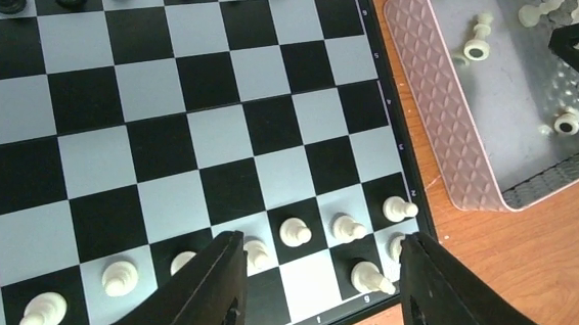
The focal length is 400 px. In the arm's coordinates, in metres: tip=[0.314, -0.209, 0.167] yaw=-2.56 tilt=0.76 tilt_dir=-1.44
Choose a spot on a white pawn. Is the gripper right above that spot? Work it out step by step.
White pawn: pixel (46, 310)
Where the gripper would land: (227, 230)
Offset right in the image ≈ -0.080 m
Offset up in the image ≈ -0.032 m
Image right, in the arm's axes = (cos(yaw), sin(yaw)) = (cos(-2.56), sin(-2.56)) = (-0.836, -0.549)
Image up, in the arm's axes = (-sin(yaw), cos(yaw)) = (0.549, -0.836)
Move = offset right × image right + offset up × image up = -0.080 × (-0.836, -0.549) + (-0.032) × (0.549, -0.836) = (0.049, 0.071) m
Target = tip + move = (0.314, -0.209) + (0.049, 0.071) = (0.363, -0.138) m
Length of the move = √(0.049² + 0.071²) = 0.086 m
Lined up (within 0.02 m)? 0.086 ≥ 0.02, so no
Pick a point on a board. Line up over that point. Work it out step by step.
Board: pixel (166, 120)
Where the gripper would land: (227, 230)
Offset right in the image ≈ -0.037 m
Offset up in the image ≈ 0.059 m
Image right, in the arm's axes = (cos(yaw), sin(yaw)) = (cos(-2.56), sin(-2.56)) = (-0.836, -0.549)
Image up, in the arm's axes = (-sin(yaw), cos(yaw)) = (0.549, -0.836)
Move = offset right × image right + offset up × image up = -0.037 × (-0.836, -0.549) + 0.059 × (0.549, -0.836) = (0.063, -0.029) m
Target = tip + move = (0.314, -0.209) + (0.063, -0.029) = (0.377, -0.238) m
Length of the move = √(0.063² + (-0.029)²) = 0.069 m
Lined up to begin with (within 0.02 m)? 0.069 ≥ 0.02, so no
